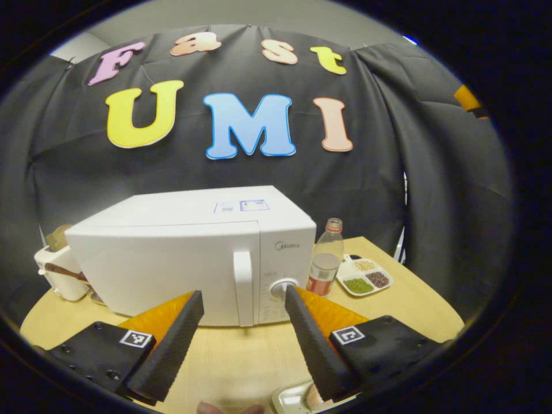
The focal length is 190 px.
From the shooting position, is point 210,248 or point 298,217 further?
point 298,217

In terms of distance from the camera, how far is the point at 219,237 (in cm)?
21.1

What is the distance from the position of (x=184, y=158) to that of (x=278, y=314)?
65.1 cm

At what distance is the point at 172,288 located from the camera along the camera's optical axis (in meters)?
0.219

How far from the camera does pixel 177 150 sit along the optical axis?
0.593 meters

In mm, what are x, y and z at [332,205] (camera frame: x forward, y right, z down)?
(844, 271, -9)

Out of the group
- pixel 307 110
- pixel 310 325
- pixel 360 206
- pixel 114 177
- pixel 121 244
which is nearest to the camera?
pixel 310 325

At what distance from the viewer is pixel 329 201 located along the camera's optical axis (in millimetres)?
835

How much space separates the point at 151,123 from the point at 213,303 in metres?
0.721

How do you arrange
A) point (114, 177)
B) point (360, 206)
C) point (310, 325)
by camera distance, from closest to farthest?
point (310, 325) < point (114, 177) < point (360, 206)

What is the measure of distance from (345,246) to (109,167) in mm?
999

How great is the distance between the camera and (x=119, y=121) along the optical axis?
45.0 cm

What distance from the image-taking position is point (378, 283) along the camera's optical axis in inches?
16.29

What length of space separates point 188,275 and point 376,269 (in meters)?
0.520

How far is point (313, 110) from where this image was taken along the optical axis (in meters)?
0.735

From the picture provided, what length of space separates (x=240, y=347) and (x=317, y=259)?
24.9 cm

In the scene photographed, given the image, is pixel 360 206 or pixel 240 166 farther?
pixel 360 206

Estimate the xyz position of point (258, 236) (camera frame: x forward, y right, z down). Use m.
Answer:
(0.221, -0.021, 0.041)

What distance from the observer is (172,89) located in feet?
1.646

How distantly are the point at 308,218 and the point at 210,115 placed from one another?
0.612 metres

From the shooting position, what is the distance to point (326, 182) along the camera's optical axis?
816 mm

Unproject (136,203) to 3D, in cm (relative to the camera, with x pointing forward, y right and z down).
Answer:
(32.2, -30.7, -1.1)

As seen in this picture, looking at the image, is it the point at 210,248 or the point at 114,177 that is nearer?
the point at 210,248
